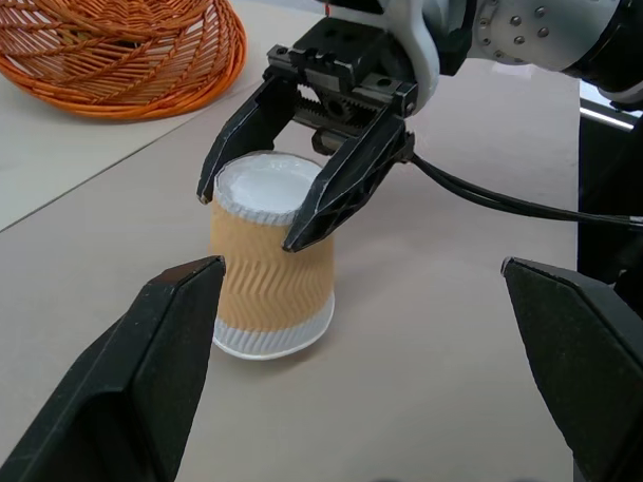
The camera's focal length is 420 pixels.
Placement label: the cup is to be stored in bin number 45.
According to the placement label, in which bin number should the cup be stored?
Bin number 45

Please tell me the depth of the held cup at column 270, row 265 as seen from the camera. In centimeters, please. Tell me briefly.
Its depth is about 18.8 cm.

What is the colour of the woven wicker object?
Orange

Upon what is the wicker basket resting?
On a table

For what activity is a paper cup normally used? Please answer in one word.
Drinking

